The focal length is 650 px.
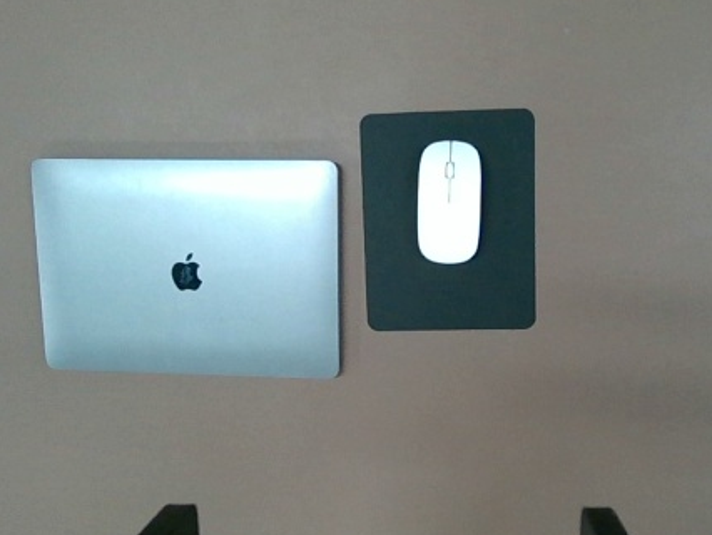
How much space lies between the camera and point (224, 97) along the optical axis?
642 mm

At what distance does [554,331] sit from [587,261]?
2.95 inches

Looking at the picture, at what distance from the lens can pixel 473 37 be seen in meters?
0.597

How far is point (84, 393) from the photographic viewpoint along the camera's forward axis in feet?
2.290

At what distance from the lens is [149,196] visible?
659mm

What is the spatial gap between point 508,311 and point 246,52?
350mm

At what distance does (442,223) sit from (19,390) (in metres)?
0.474

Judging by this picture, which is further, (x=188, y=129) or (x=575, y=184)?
(x=188, y=129)

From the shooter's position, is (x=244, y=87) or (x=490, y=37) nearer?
(x=490, y=37)

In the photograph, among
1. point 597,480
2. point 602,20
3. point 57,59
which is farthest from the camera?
point 57,59

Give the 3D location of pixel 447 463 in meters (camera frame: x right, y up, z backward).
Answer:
(0.092, -0.199, -0.643)

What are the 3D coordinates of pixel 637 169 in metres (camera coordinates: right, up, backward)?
(0.263, 0.092, -0.583)

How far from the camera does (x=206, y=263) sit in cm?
65.6

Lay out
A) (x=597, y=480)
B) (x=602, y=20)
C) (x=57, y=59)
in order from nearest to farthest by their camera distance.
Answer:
(x=602, y=20), (x=597, y=480), (x=57, y=59)

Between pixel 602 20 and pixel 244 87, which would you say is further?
pixel 244 87

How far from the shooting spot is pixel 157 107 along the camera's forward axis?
2.144ft

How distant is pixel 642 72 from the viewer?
0.574 meters

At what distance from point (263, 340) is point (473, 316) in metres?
0.210

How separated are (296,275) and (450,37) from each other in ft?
0.872

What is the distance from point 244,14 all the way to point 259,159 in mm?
134

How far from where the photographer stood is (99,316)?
0.683 m

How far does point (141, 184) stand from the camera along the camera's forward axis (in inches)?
25.95

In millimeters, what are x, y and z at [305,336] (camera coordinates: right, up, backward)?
(-49, -69, -647)
